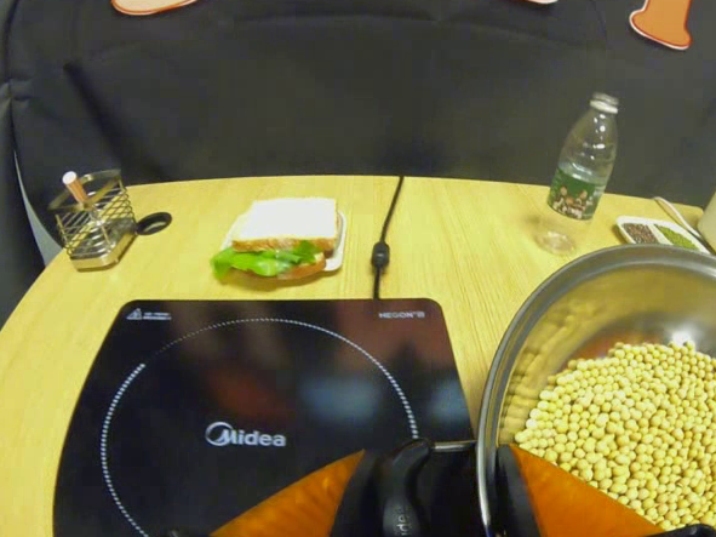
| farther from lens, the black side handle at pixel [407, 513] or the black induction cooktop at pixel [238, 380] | the black induction cooktop |
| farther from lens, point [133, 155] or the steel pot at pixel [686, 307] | point [133, 155] |
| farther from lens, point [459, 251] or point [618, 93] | point [618, 93] |
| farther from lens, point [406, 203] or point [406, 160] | point [406, 160] |
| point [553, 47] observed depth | 19.5 in |
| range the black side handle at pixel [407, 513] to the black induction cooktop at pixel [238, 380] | 6.4 in |
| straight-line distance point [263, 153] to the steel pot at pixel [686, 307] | 26.0 in |
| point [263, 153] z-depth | 25.8 in |
